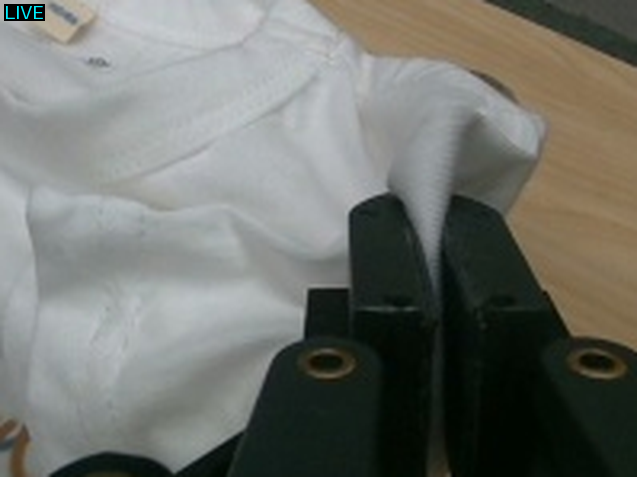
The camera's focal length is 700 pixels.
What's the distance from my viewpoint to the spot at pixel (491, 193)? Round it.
12 centimetres
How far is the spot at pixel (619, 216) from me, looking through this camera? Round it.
31 centimetres
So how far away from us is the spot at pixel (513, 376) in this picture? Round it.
7 centimetres
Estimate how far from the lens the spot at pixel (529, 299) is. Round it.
7 centimetres
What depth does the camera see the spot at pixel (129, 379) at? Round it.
13 centimetres
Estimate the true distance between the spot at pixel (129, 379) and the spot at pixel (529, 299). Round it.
8 centimetres
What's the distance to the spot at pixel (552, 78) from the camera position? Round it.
36 centimetres
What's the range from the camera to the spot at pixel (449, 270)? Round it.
9 centimetres
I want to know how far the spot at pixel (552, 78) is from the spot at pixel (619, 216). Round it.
9 centimetres
